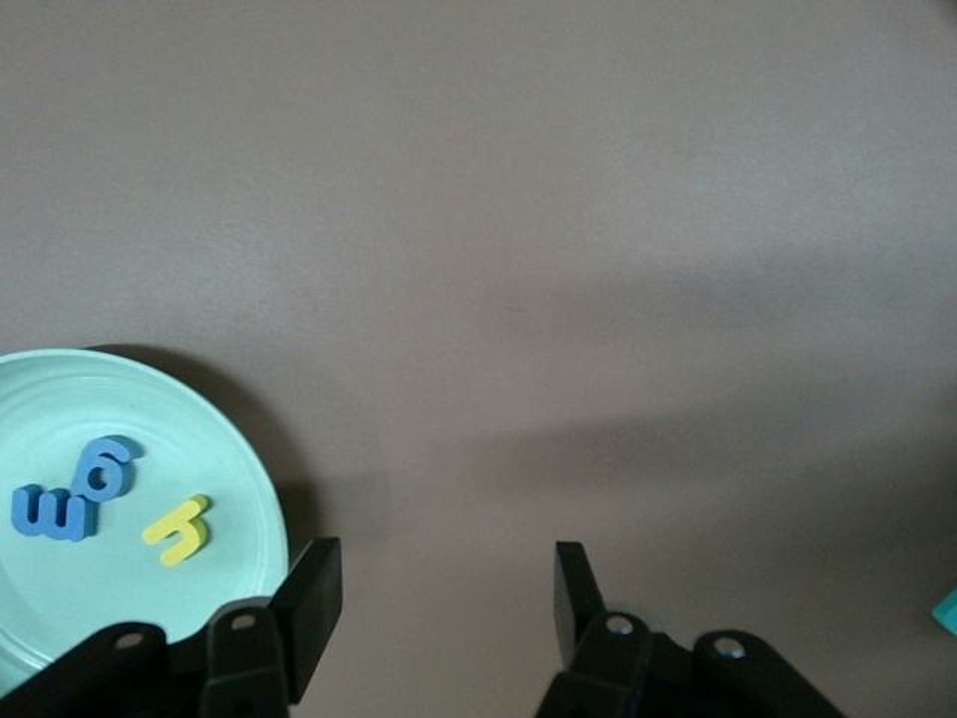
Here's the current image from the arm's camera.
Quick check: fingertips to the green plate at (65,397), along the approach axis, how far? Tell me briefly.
To be level with the green plate at (65,397), the gripper must still advance 0.121 m.
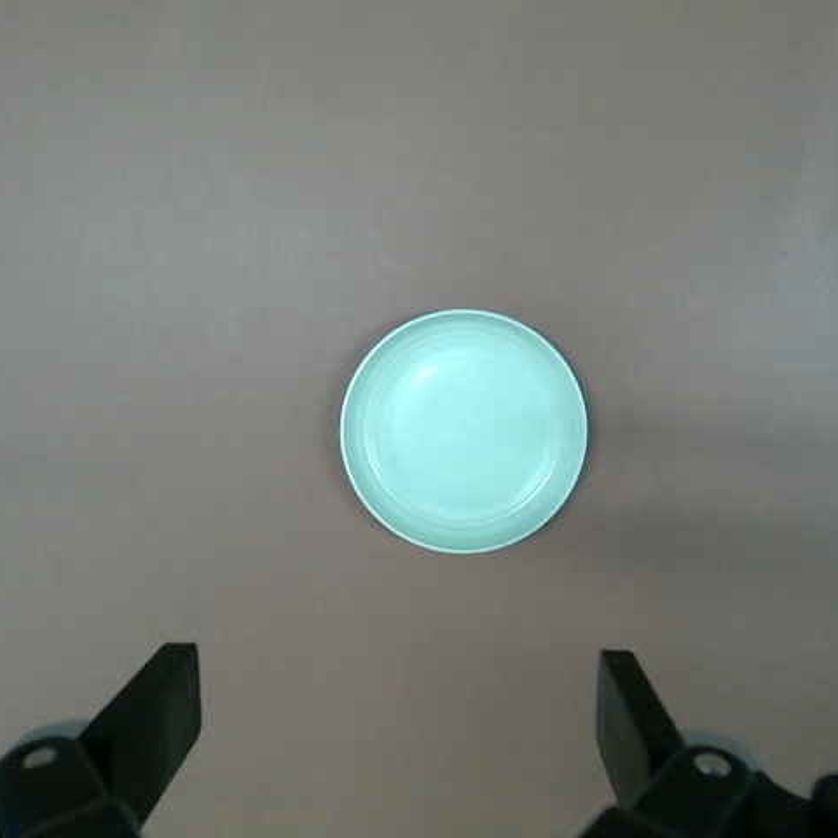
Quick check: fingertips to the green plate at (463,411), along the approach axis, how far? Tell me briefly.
To be level with the green plate at (463,411), the gripper must still advance 0.407 m.
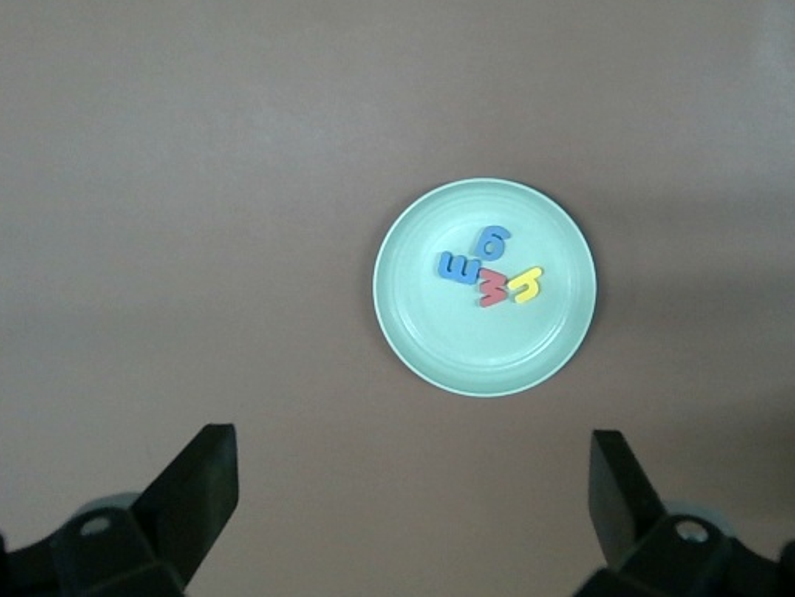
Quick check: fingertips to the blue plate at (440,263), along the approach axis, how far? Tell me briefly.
To be level with the blue plate at (440,263), the gripper must still advance 0.393 m.
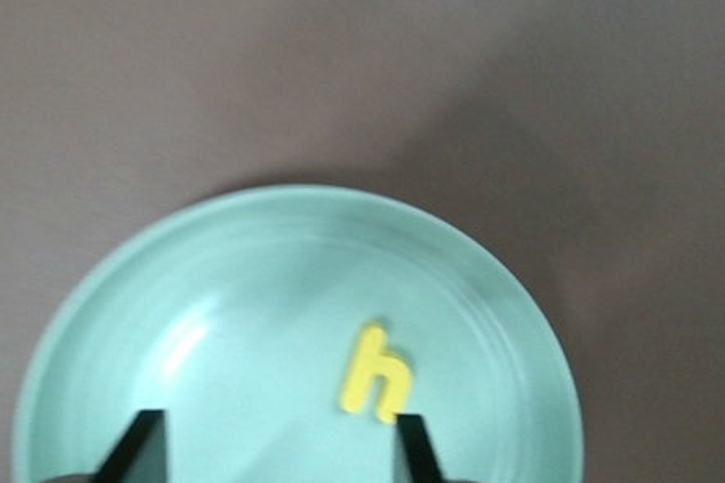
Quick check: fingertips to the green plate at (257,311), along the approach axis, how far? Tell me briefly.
To be level with the green plate at (257,311), the gripper must still advance 0.076 m.
